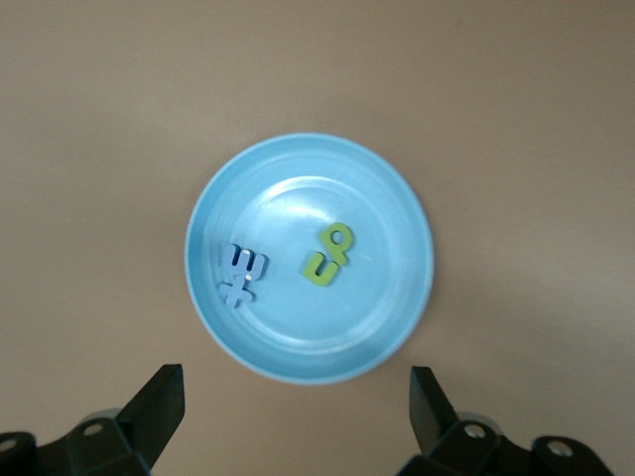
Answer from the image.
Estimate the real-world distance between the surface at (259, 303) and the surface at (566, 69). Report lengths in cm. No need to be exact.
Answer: 31
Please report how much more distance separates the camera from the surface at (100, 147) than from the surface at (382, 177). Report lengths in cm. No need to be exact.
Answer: 5
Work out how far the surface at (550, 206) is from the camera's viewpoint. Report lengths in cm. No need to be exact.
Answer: 30
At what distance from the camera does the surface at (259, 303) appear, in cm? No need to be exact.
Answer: 33
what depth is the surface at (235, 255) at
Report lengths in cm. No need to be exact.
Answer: 33
